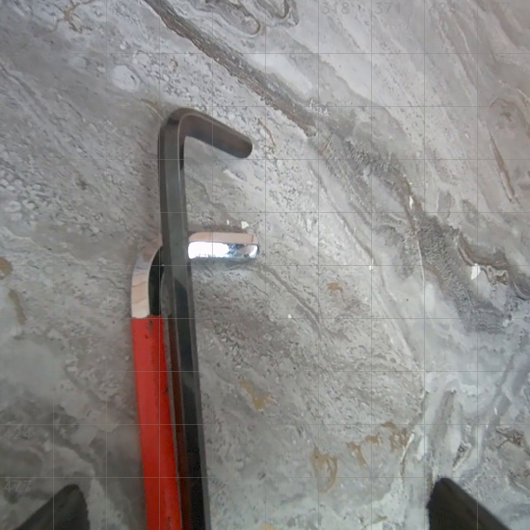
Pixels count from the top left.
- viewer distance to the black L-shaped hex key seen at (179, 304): 4.7 inches.
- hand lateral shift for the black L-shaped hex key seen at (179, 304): Left: 1.0 inches.
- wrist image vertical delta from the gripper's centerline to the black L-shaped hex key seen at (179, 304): Up: 1.3 inches.
